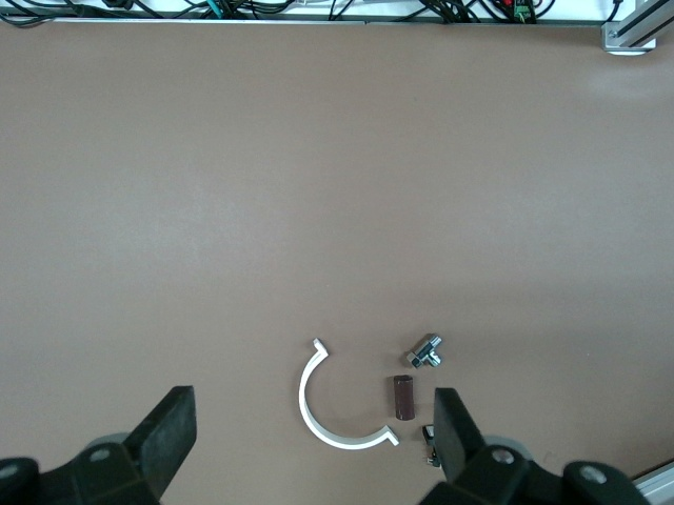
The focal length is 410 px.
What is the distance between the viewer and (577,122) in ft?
2.11

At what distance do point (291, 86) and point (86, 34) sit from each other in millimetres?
319

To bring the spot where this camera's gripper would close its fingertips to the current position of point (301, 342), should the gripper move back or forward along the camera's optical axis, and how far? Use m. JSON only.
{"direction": "forward", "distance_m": 0.463}

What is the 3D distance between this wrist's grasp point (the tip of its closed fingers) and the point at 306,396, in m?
0.49

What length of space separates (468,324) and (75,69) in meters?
0.72

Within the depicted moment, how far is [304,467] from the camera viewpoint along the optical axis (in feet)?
2.06

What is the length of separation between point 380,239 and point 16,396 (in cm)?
60.1

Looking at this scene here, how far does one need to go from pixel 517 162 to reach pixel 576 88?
0.501ft

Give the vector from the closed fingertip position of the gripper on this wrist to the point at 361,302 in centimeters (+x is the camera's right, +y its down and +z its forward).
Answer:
(4.3, 0.8, 46.6)

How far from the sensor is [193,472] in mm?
622

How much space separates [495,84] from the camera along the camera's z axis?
25.09 inches

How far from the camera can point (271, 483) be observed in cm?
62.7

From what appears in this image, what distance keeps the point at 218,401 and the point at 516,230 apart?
0.53 metres

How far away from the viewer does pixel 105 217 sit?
0.61 meters

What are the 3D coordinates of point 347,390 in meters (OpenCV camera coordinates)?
(0.010, 0.207, 0.630)

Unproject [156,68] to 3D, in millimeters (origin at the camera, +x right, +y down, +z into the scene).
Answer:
(-281, -287, 617)

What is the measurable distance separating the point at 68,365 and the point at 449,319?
0.59 m

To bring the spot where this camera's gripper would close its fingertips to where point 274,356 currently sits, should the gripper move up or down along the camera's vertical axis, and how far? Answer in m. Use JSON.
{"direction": "down", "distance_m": 0.090}

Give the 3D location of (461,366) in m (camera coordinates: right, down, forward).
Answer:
(0.190, 0.172, 0.637)

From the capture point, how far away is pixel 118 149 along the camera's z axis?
61.5 cm

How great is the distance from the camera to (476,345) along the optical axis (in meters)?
0.64

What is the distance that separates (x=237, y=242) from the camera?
0.62 meters
